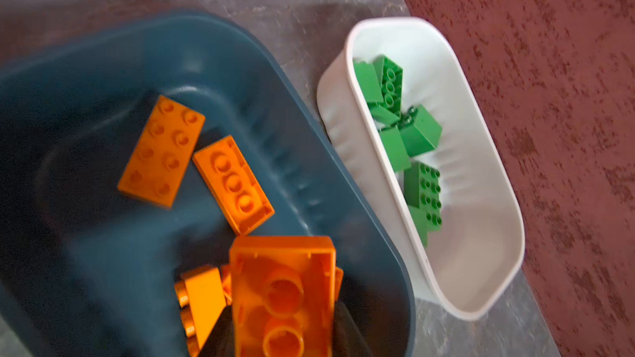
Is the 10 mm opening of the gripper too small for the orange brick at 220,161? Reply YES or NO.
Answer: YES
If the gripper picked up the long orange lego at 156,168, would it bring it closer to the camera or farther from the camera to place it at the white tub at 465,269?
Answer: farther
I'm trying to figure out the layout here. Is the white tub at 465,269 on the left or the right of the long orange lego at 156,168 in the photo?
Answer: right
